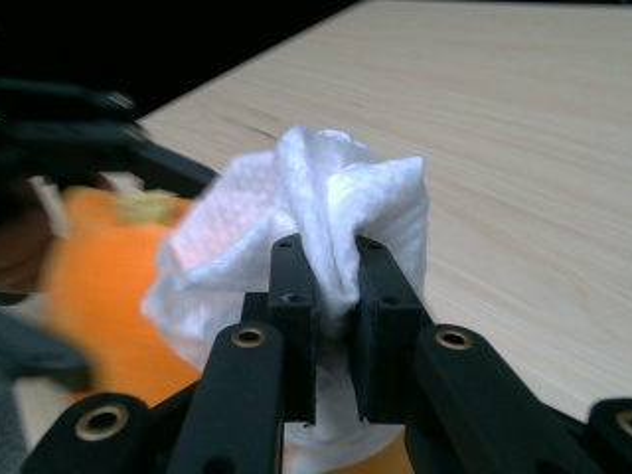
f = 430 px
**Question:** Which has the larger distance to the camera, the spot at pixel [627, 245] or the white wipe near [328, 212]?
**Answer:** The spot at pixel [627, 245]

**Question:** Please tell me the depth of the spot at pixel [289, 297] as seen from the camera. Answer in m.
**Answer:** Approx. 0.075 m

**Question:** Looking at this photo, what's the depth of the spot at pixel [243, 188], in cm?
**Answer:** Approx. 12.7 cm

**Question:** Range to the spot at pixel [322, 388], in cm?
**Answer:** Approx. 9.4 cm

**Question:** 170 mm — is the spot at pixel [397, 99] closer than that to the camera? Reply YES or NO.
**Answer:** NO

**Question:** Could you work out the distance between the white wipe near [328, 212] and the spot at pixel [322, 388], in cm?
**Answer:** Approx. 3.9 cm

